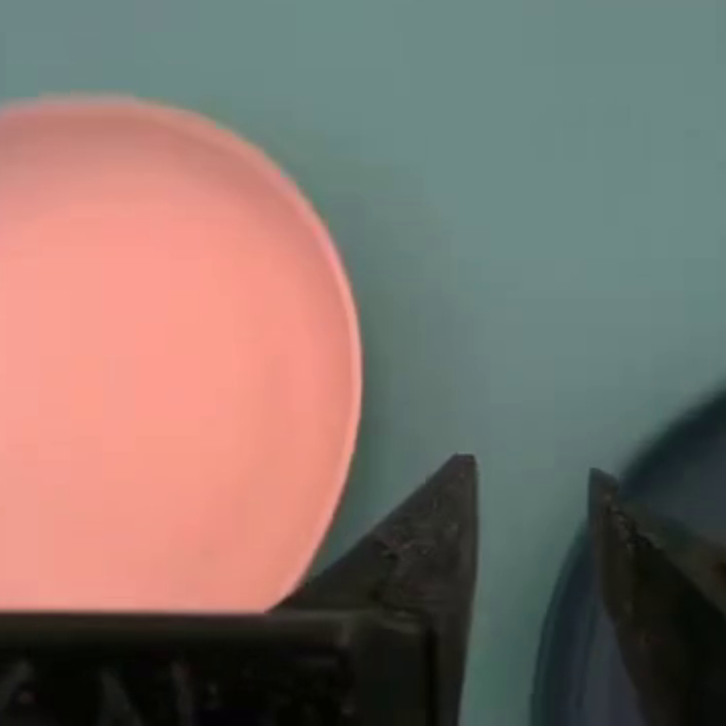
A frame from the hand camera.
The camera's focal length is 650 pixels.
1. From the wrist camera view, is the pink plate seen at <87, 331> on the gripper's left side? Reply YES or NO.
YES
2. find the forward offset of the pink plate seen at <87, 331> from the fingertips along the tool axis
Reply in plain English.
Measured along the approach axis, the fingertips are short of the pink plate seen at <87, 331> by 10.6 centimeters.
